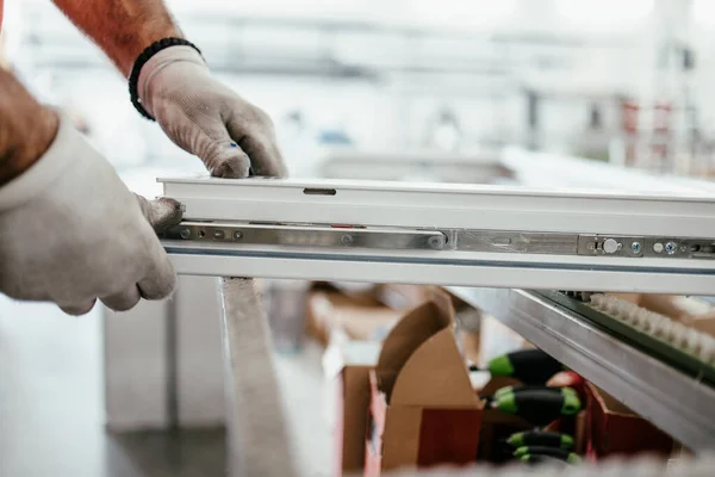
Q1. Quick check: how far is the green tool handle at (539,404) from the screwdriver at (523,366)? (Unit: m)
A1. 0.16 meters

Q2. How far is the green tool handle at (539,404) from me, looking through this camera? (Unit: m)
A2. 1.48 meters

Q3. Compute the depth of the cardboard box at (422,396) in camera coordinates. (Unit: m)
A3. 1.47 meters

Q4. Give the depth of point (454,194) relative to the camera. (Unit: m)
A4. 1.27 meters

Q5. Ranking the screwdriver at (523,366) and point (50,253) by distance from the camera, which comes out farther?
A5. the screwdriver at (523,366)

Q6. Estimate the distance between the camera and point (576,270). (Unit: m)
A6. 1.29 meters

Q7. Based on this photo, what's the distance between the cardboard box at (422,396) and point (50,253)? (Unit: m)
A7. 0.56 meters

Q8. How far into the scene is point (86,192), counting from the camera? (Unit: m)
A8. 1.14 meters

